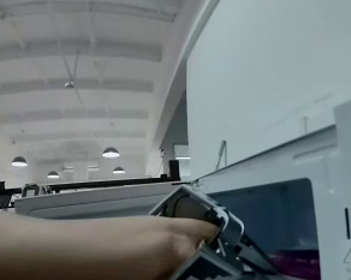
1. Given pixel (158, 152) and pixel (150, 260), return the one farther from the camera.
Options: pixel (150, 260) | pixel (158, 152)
pixel (158, 152)
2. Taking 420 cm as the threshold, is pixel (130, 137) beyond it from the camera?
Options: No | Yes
Yes
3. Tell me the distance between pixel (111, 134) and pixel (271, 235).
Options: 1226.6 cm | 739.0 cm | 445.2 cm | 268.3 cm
739.0 cm
